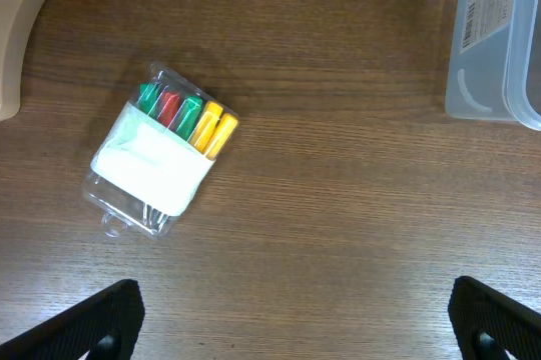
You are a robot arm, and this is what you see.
Should someone behind the camera, looking the same way, grab the container at column 173, row 126 with their right or left hand if they want to reach across their body?
a) right
b) left
a) right
For 'the gripper does not have the wooden handle at column 9, row 14 on its ___ side' to be inaccurate in the camera view, which word goes in the blank, left or right?
a) left
b) right
a) left
After rotating the image 180 degrees, is the wooden handle at column 9, row 14 on the right or left of the label at column 485, row 18?
a) right
b) left
a) right
To put the label at column 485, row 18 at the image centre by turning the camera, should the camera turn right or left?
a) left
b) right
b) right
